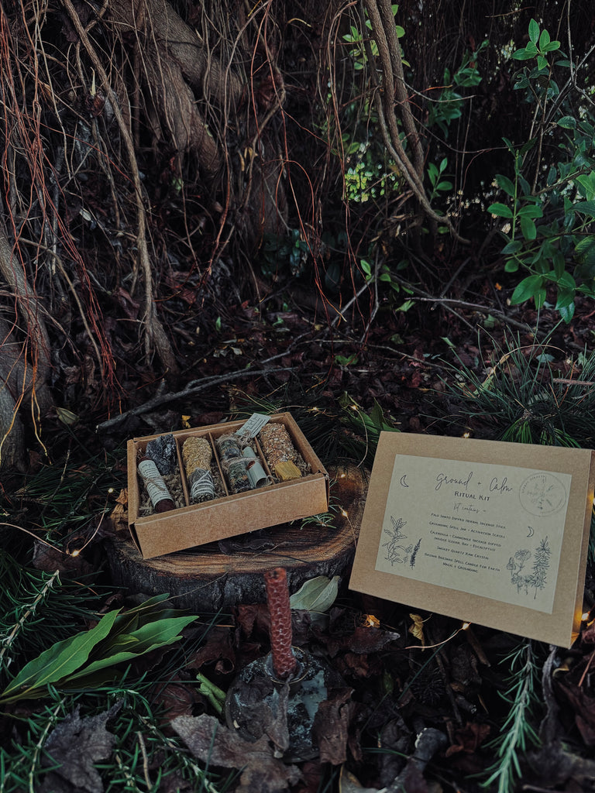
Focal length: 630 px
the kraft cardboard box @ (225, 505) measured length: 20.1 centimeters
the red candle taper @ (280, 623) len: 8.9 centimeters
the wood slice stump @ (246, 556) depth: 63.3 centimeters
